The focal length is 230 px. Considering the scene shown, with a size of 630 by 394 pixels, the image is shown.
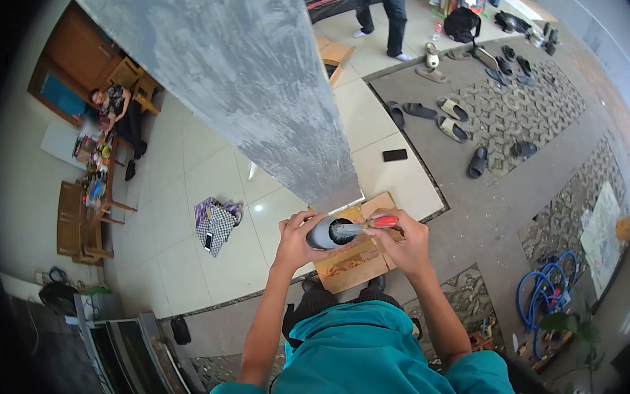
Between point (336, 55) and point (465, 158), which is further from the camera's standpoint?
point (336, 55)

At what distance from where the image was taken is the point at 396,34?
1.314 m

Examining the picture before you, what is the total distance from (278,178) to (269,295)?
39.6 cm

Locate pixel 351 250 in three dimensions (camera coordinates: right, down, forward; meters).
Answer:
(0.211, 0.314, 1.282)

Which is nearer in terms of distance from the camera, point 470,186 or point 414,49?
point 470,186

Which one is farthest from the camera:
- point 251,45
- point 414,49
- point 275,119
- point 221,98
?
point 414,49

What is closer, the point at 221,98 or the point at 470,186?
the point at 221,98

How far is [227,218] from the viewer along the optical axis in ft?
5.072

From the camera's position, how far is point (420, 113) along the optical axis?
1.391m

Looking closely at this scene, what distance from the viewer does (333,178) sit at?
87.8cm

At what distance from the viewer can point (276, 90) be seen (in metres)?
0.394

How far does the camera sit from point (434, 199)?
125.8 cm

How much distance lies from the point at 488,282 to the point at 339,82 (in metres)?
1.803

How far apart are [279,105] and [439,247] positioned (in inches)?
50.23

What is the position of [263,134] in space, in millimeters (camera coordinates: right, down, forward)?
(-121, -143, 497)

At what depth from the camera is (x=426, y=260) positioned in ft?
1.007

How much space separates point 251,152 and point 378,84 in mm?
1430

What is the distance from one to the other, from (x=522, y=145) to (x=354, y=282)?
157.4 centimetres

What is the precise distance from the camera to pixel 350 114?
148.9cm

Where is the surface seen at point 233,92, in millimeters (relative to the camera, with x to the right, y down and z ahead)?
(-151, -185, 357)

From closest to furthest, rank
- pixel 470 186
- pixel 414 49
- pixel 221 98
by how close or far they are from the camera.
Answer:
1. pixel 221 98
2. pixel 470 186
3. pixel 414 49

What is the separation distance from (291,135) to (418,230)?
376 millimetres

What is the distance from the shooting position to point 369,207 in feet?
4.126
